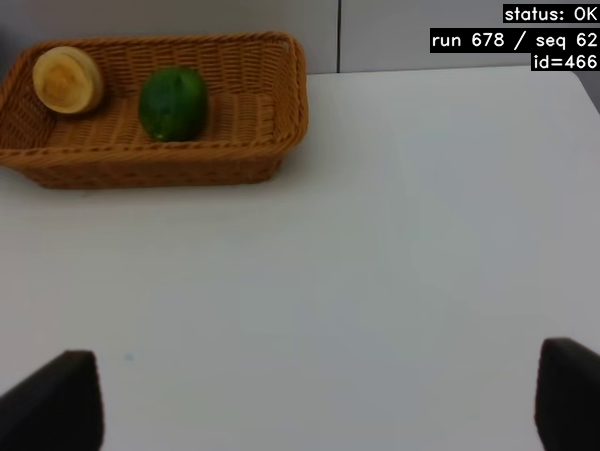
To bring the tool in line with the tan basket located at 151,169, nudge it left.
